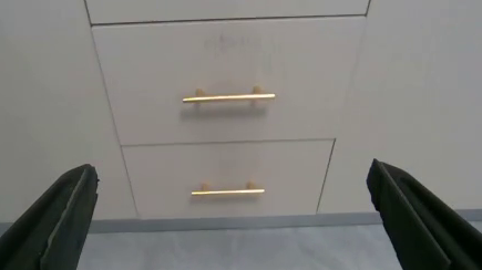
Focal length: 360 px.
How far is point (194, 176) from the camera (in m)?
0.787
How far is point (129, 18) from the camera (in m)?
0.539
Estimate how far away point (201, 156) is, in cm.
74.7
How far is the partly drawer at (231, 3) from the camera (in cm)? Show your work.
Actual span: about 41.2 cm
Edge pixels: (88, 3), (368, 3)
Apparent span = 368 - 88 = 280 px
Depth = focal length * actual span / apparent span = 360 * 41.2 / 280 = 53.0 cm
